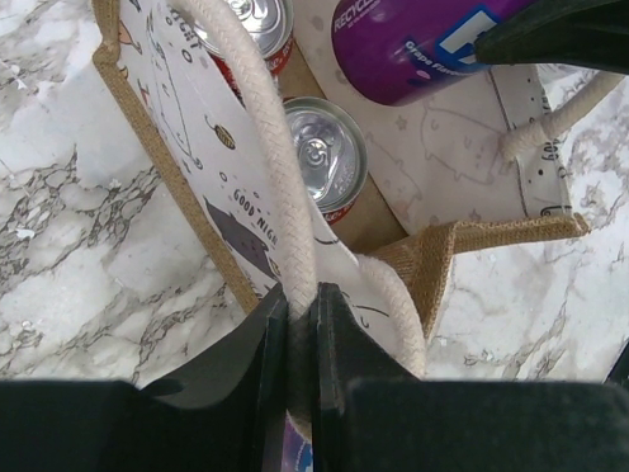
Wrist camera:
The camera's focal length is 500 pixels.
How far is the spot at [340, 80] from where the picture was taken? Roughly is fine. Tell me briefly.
The distance between the lens and the spot at [340, 80] is 33 cm.
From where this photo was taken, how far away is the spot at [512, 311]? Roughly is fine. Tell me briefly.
The z-distance from the camera to the spot at [512, 311] is 41 cm.
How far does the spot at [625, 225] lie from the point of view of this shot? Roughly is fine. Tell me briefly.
Looking through the camera, the spot at [625, 225] is about 47 cm away.
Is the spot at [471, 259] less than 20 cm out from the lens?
No.
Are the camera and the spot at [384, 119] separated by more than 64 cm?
No.
